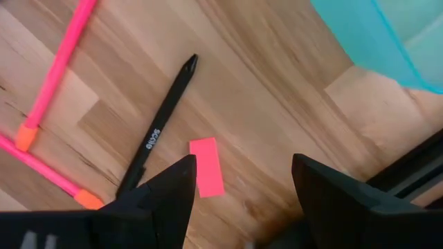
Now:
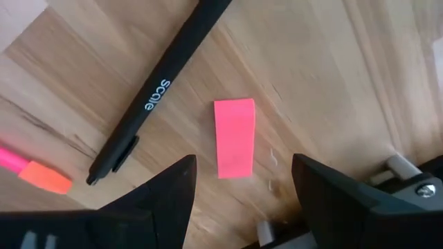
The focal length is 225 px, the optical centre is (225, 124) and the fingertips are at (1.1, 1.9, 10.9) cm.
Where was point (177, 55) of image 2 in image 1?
[162, 114]
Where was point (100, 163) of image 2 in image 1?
[122, 187]
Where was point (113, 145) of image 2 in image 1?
[129, 174]
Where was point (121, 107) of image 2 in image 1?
[135, 150]
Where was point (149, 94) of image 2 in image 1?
[148, 138]
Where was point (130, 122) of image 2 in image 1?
[138, 157]
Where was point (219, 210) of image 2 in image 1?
[209, 229]
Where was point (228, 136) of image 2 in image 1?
[202, 164]
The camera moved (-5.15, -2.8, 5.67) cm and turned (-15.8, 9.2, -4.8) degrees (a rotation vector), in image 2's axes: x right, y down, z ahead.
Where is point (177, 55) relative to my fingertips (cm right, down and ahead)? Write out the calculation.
In image 1: (162, 114)
Lens distortion: small
Without the rotation = (162, 114) rotated by (15.8, -9.2, 4.8) degrees = (120, 39)
Shift in x = 120 - 177 = -57 px
Pixels from centre = 120 - 225 = -105 px
Depth = (focal length × move right - pixels from centre × move ahead) / shift = (225 × (-5.15) - (-105) × 5.67) / (-57) = (-1158.75 - (-595.35)) / (-57) = -563.4 / (-57) = 9.9 cm
Right of the camera = (x - centre x) × depth / focal length = (177 - 225) × 9.9 / 225 = -2.1 cm
Down from the camera = (y - centre y) × depth / focal length = (55 - 124) × 9.9 / 225 = -3.0 cm
Offset = (right, down, depth) - fingertips = (-2.1, -3.0, 9.9) - (1.1, 1.9, 10.9) = (-3.2, -4.9, -1.0) cm
Between the fingers? no
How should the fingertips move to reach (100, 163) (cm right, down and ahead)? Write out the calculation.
In image 1: (122, 187)
Lens distortion: small
Without the rotation = (122, 187) rotated by (15.8, -9.2, 4.8) degrees = (76, 115)
Shift in y = 115 - 163 = -48 px
Pixels from centre = 115 - 124 = -9 px
Depth = (focal length × move down - pixels from centre × move ahead) / shift = (225 × (-2.8) - (-9) × 5.67) / (-48) = (-630 - (-51.03)) / (-48) = -578.97 / (-48) = 12.1 cm
Right of the camera = (x - centre x) × depth / focal length = (100 - 225) × 12.1 / 225 = -6.7 cm
Down from the camera = (y - centre y) × depth / focal length = (163 - 124) × 12.1 / 225 = 2.1 cm
Offset = (right, down, depth) - fingertips = (-6.7, 2.1, 12.1) - (1.1, 1.9, 10.9) = (-7.8, 0.2, 1.2) cm
Between the fingers? no
